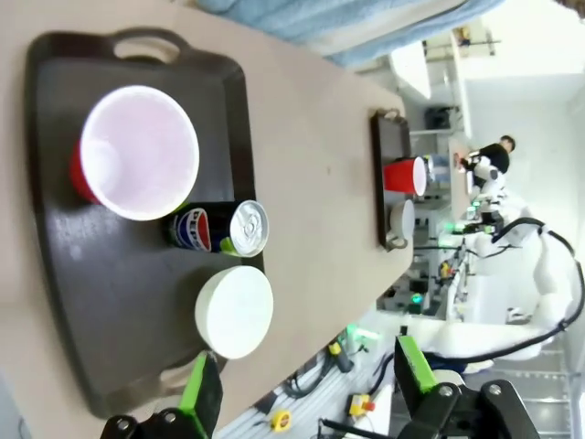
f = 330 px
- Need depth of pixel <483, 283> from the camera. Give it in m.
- It's about 2.961 metres away.
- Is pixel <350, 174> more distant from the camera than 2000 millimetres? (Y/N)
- N
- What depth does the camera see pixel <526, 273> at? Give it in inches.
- About 152.0 inches.
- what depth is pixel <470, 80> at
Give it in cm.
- 412.0 centimetres.
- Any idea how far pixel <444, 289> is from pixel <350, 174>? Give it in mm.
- Roughly 3166 millimetres in a straight line.
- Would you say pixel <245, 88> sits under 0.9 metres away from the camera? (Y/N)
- Y
